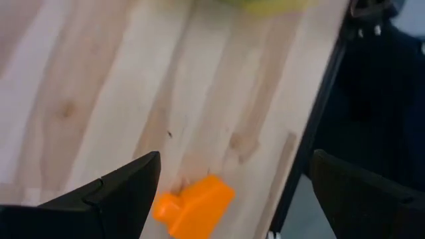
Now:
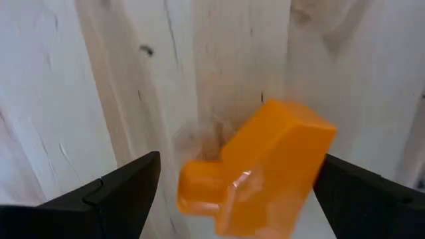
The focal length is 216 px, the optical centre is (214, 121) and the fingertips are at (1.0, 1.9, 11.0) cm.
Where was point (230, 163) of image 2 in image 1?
[184, 199]
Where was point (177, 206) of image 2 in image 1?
[153, 215]
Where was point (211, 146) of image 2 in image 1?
[176, 189]
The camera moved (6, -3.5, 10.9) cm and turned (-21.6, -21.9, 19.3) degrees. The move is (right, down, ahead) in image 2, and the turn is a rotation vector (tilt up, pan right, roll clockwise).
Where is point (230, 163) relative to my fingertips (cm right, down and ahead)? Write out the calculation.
In image 1: (184, 199)
Lens distortion: small
Without the rotation = (184, 199) rotated by (21.6, 21.9, -19.3) degrees = (280, 107)
Parallax in y = 107 − 163 = -56 px
Pixels from centre = 107 − 121 = -14 px
Depth = (focal length × move down − pixels from centre × move ahead) ÷ parallax = (216 × (-3.5) − (-14) × 10.9) ÷ (-56) = (-756 − (-152.6)) ÷ (-56) = -603.4 ÷ (-56) = 10.8 cm
Right of the camera = (x − centre x) × depth ÷ focal length = (230 − 214) × 10.8 ÷ 216 = 0.8 cm
Down from the camera = (y − centre y) × depth ÷ focal length = (163 − 121) × 10.8 ÷ 216 = 2.1 cm
Offset = (right, down, depth) − fingertips = (0.8, 2.1, 10.8) − (1.0, 1.9, 11.0) = (-0.2, 0.2, -0.2) cm
Would closing now pinch that exact spot? yes
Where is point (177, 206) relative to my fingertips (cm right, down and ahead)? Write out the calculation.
In image 1: (153, 215)
Lens distortion: small
Without the rotation = (153, 215) rotated by (21.6, 21.9, -19.3) degrees = (256, 128)
Parallax in x = 256 − 177 = 79 px
Pixels from centre = 256 − 214 = 42 px
Depth = (focal length × move right − pixels from centre × move ahead) ÷ parallax = (216 × 6 − 42 × 10.9) ÷ 79 = (1296 − 457.8) ÷ 79 = 838.2 ÷ 79 = 10.6 cm
Right of the camera = (x − centre x) × depth ÷ focal length = (177 − 214) × 10.6 ÷ 216 = -1.8 cm
Down from the camera = (y − centre y) × depth ÷ focal length = (206 − 121) × 10.6 ÷ 216 = 4.2 cm
Offset = (right, down, depth) − fingertips = (-1.8, 4.2, 10.6) − (1.0, 1.9, 11.0) = (-2.8, 2.3, -0.4) cm
Would closing now pinch that exact spot? no
